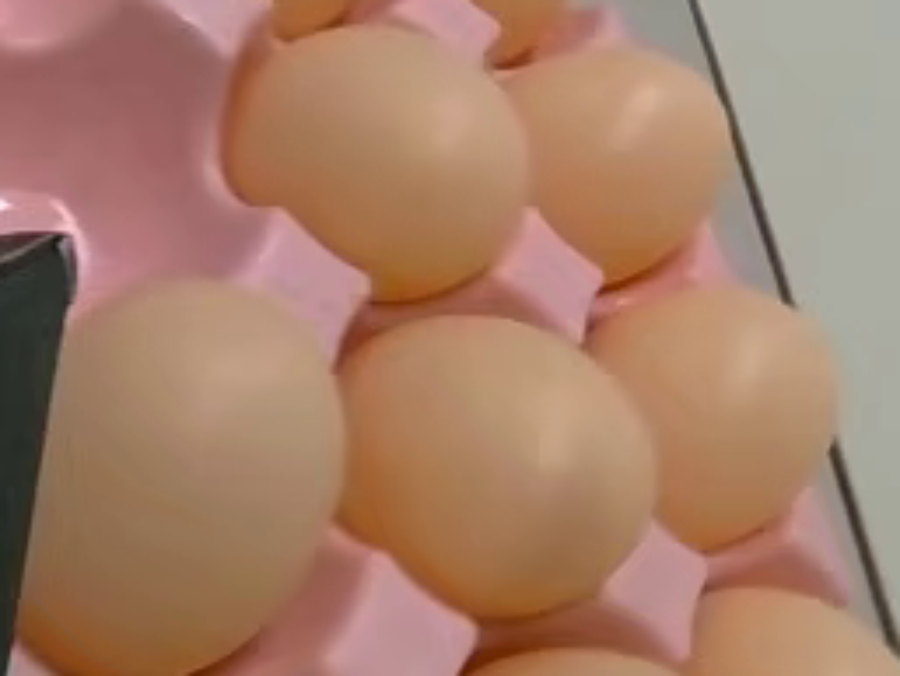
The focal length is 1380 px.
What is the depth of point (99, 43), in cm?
19.2
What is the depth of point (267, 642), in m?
0.159
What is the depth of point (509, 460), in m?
0.174
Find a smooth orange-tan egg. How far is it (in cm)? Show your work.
Pixel: (502, 453)
Opposite edges: (497, 320), (497, 618)
Apparent size = 618 - 320 = 298 px
Physical size: about 4.0 cm
Distance from the camera = focal length * physical size / apparent size = 1380 * 4.0 / 298 = 18.5 cm
